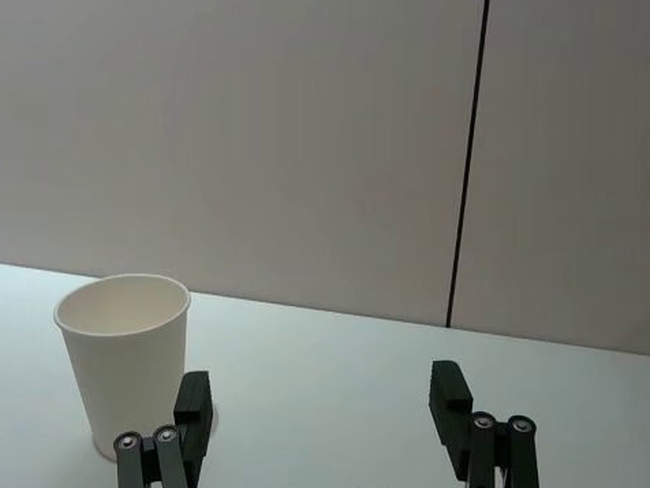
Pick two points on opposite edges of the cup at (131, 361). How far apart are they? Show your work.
True span ≈ 7.2 cm
Endpoints: (76, 379), (184, 345)
Span in pixels = √((184 − 76)² + (379 − 345)²) = 113 px
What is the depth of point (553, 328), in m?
0.531
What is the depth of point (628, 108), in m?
0.443
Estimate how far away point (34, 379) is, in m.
0.475
